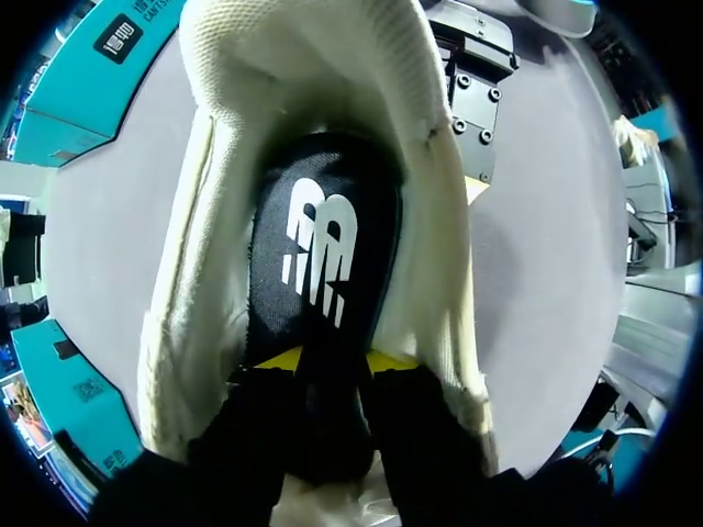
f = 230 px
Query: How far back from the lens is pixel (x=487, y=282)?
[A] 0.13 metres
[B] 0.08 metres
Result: [A]
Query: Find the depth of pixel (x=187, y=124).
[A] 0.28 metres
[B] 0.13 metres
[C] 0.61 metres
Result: [B]
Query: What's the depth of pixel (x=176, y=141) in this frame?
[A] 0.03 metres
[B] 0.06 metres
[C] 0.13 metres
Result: [C]
